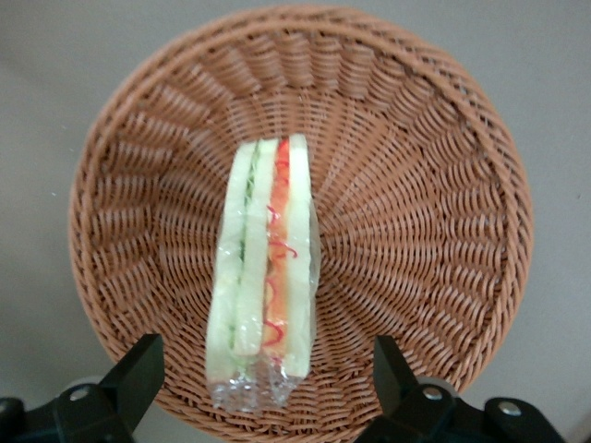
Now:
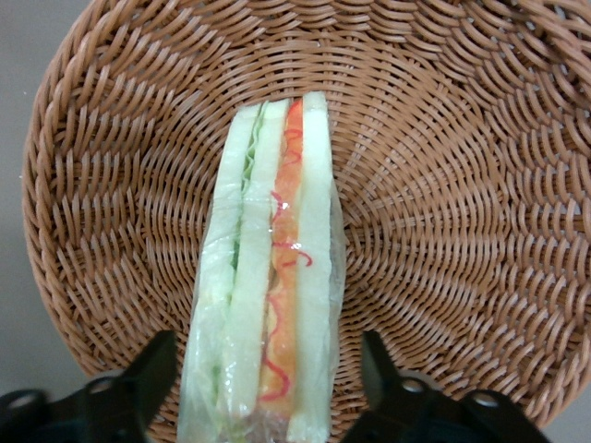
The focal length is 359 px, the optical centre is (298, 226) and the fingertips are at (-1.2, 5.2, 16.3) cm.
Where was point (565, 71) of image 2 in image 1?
[469, 126]
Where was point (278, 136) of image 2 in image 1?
[271, 166]
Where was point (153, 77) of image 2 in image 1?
[175, 119]
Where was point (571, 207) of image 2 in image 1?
[482, 219]
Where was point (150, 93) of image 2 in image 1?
[171, 131]
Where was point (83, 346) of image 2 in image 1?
[110, 331]
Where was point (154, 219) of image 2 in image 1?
[168, 229]
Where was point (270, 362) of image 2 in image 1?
[269, 321]
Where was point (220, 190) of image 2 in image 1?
[228, 205]
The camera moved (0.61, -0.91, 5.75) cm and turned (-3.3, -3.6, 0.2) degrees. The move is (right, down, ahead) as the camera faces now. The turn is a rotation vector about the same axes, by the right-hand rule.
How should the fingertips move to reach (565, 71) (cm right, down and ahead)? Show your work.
Same point in image 1: (469, 126)
Lens distortion: small
With the camera's turn undone = (469, 126) rotated by (3.3, 3.6, -0.2) degrees = (501, 99)
Shift in x = 501 − 565 = -64 px
Pixels from centre = 501 − 298 = 203 px
Depth = (focal length × move right − pixels from centre × move ahead) / shift = (359 × 0.61 − 203 × 5.75) / (-64) = (218.99 − 1167.25) / (-64) = -948.26 / (-64) = 14.8 cm
Right of the camera = (x − centre x) × depth / focal length = (565 − 298) × 14.8 / 359 = 11.0 cm
Down from the camera = (y − centre y) × depth / focal length = (71 − 226) × 14.8 / 359 = -6.4 cm
From the fingertips = (right, down, depth) − fingertips = (11.0, -6.4, 14.8) − (-1.2, 5.2, 16.3) = (12.2, -11.6, -1.5) cm
Would the fingertips close on that exact spot? no
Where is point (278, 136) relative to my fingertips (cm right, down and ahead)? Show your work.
Same point in image 1: (271, 166)
Lens distortion: small
With the camera's turn undone = (271, 166) rotated by (3.3, 3.6, -0.2) degrees = (293, 145)
Shift in x = 293 − 278 = 15 px
Pixels from centre = 293 − 298 = -5 px
Depth = (focal length × move right − pixels from centre × move ahead) / shift = (359 × 0.61 − (-5) × 5.75) / 15 = (218.99 − (-28.75)) / 15 = 247.74 / 15 = 16.5 cm
Right of the camera = (x − centre x) × depth / focal length = (278 − 298) × 16.5 / 359 = -0.9 cm
Down from the camera = (y − centre y) × depth / focal length = (136 − 226) × 16.5 / 359 = -4.1 cm
From the fingertips = (right, down, depth) − fingertips = (-0.9, -4.1, 16.5) − (-1.2, 5.2, 16.3) = (0.3, -9.3, 0.2) cm
Would the fingertips close on that exact spot? no
